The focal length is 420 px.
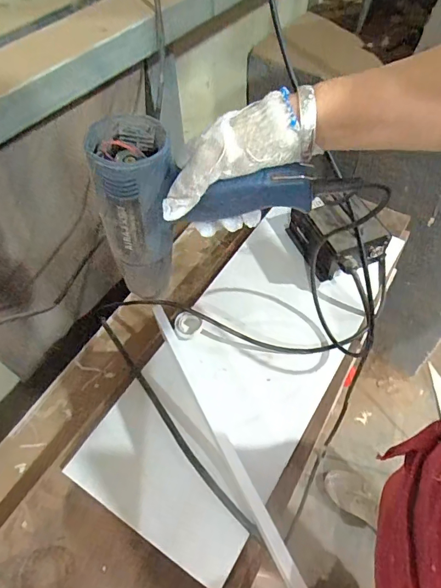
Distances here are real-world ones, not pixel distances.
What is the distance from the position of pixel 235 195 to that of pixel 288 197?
47 mm

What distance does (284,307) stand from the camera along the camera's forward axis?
63.5 cm

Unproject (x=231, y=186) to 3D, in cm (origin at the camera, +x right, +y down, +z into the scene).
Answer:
(1.0, -9.4, 36.7)

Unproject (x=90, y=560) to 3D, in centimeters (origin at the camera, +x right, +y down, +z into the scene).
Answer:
(-14.6, 30.0, 47.3)

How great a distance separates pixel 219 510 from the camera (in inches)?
19.15

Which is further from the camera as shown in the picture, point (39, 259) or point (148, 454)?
point (39, 259)

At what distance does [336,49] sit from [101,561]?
3.152 feet

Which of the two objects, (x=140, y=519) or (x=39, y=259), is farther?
(x=39, y=259)

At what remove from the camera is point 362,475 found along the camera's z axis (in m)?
1.106

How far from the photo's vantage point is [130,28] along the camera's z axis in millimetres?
436

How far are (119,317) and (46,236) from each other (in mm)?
186

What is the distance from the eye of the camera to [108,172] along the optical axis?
344mm

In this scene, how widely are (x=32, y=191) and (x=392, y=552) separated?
0.617 metres

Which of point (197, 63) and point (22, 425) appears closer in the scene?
point (22, 425)

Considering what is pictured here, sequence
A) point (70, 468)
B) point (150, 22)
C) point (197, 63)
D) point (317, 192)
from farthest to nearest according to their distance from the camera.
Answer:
point (197, 63) → point (70, 468) → point (150, 22) → point (317, 192)

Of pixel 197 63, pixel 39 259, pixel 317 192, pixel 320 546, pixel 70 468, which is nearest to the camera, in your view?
pixel 317 192

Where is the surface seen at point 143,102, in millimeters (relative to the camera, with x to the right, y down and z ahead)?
(-103, -256, 561)

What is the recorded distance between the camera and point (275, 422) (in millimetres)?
543

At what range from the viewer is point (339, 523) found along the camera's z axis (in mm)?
1068

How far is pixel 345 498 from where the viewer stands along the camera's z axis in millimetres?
1056

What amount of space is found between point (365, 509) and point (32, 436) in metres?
0.823

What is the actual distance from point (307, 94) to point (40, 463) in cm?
56.4

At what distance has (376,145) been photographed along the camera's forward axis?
340 millimetres
